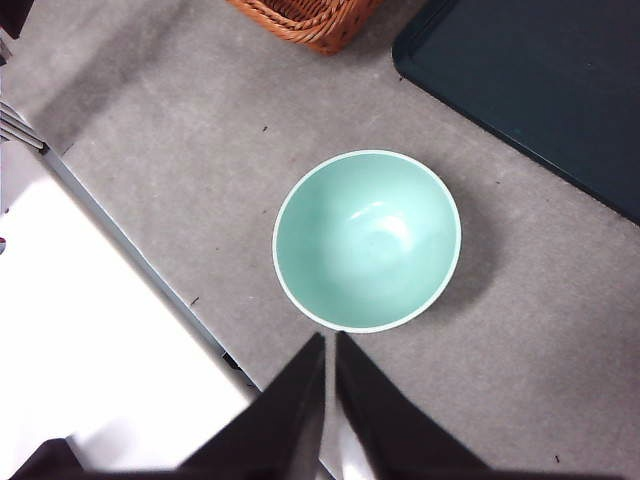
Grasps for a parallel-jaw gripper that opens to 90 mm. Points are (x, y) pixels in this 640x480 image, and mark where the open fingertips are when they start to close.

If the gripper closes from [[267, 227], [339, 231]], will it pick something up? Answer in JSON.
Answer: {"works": true}

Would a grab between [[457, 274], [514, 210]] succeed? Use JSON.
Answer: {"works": false, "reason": "finger_hits_object"}

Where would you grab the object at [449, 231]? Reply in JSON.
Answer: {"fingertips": [[374, 243], [478, 244]]}

